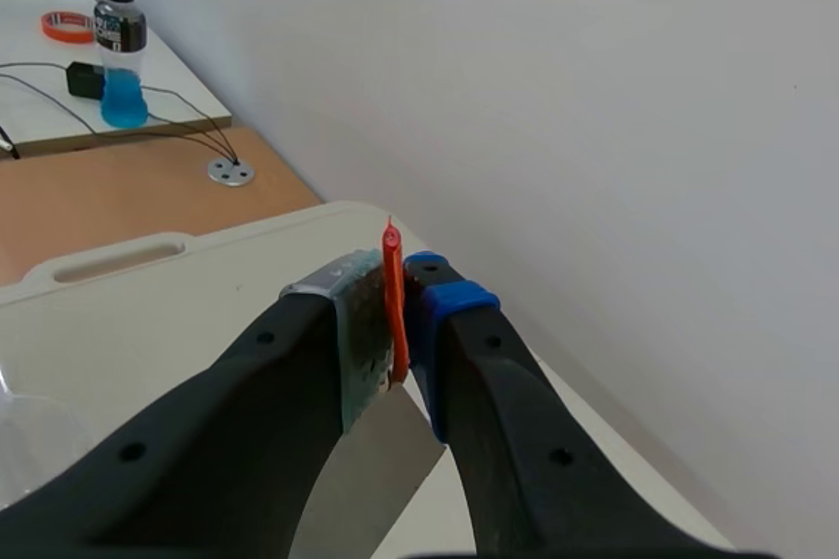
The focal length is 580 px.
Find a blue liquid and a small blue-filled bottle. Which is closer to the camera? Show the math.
Blue liquid: at (124, 109), depth ≈ 92.4 cm
Small blue-filled bottle: at (121, 36), depth ≈ 83.3 cm
Depths: 83.3 < 92.4
Closer to the camera: small blue-filled bottle
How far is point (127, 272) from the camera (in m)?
0.477
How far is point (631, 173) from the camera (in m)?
0.591
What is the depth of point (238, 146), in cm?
100.3
